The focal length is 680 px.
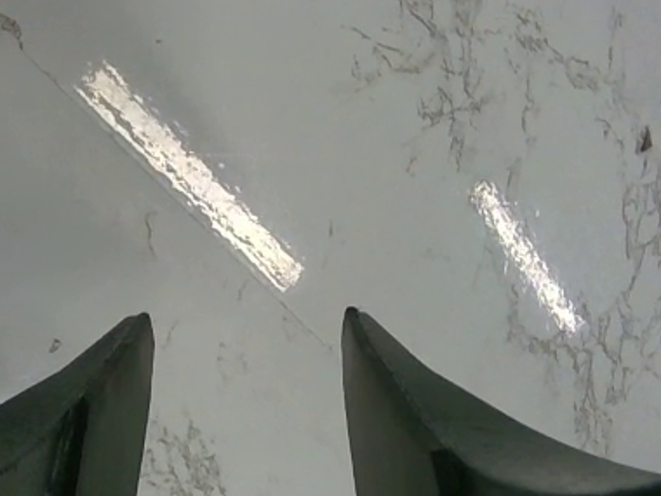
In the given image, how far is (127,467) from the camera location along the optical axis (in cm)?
11.7

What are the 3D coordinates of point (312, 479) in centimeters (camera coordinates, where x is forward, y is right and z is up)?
(24.3, -0.7, -8.2)

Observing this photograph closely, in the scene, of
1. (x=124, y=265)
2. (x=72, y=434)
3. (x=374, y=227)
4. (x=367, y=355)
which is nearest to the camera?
(x=72, y=434)

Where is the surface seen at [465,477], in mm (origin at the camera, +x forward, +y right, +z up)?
(68, 13, -22)

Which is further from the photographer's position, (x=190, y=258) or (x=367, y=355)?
(x=190, y=258)

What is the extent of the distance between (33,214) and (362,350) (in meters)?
0.098

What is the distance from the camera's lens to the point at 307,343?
228 mm

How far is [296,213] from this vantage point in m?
0.215

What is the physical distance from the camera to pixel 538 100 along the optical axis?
0.875ft

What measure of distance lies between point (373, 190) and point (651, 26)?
153 mm

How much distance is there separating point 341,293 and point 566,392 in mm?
142

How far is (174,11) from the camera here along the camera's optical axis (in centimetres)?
17.9

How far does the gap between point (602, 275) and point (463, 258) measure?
0.088m

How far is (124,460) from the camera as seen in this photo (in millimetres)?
113

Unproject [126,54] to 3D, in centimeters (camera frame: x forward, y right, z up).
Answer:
(17.4, -5.4, 5.1)

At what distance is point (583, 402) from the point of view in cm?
32.8

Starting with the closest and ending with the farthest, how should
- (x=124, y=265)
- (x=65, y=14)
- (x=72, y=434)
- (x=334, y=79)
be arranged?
(x=72, y=434) → (x=65, y=14) → (x=124, y=265) → (x=334, y=79)

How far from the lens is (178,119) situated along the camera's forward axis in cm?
18.6

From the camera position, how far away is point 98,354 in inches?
4.47

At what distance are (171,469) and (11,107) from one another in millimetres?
118

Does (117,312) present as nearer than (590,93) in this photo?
Yes

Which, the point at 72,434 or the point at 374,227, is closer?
the point at 72,434

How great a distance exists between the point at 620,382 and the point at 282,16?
0.807 feet
